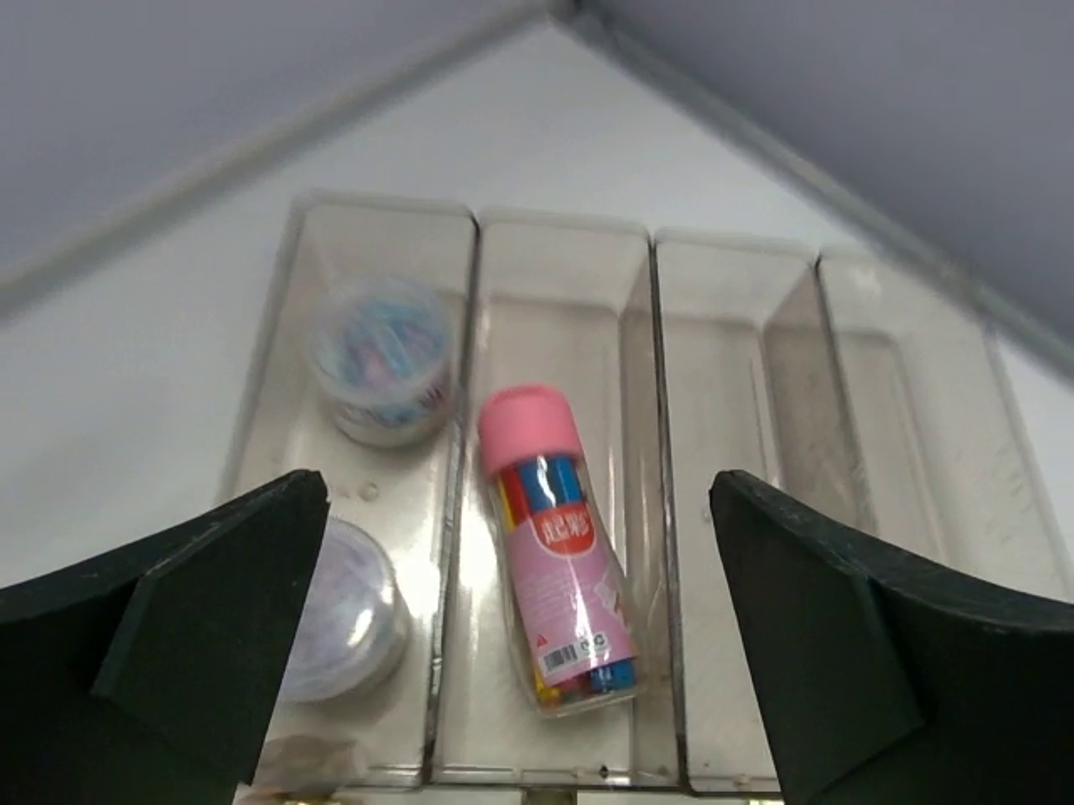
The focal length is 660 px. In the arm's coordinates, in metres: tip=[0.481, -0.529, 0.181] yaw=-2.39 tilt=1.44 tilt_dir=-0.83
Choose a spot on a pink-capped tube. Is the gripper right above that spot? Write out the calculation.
Pink-capped tube: pixel (552, 552)
Going straight down, the gripper lands at: (487, 630)
Offset right in the image ≈ 0.022 m
Offset up in the image ≈ 0.019 m
Image right, in the arm's axes = (cos(yaw), sin(yaw)) = (cos(-2.39), sin(-2.39)) = (-0.731, -0.683)
Image up, in the arm's axes = (-sin(yaw), cos(yaw)) = (0.683, -0.731)
Move = offset right × image right + offset up × image up = 0.022 × (-0.731, -0.683) + 0.019 × (0.683, -0.731) = (-0.003, -0.029) m
New position = tip + move = (0.481, -0.529) + (-0.003, -0.029) = (0.478, -0.558) m
Distance to move = √((-0.003)² + (-0.029)²) = 0.029 m
Lined up (within 0.02 m)? 0.029 ≥ 0.02, so no
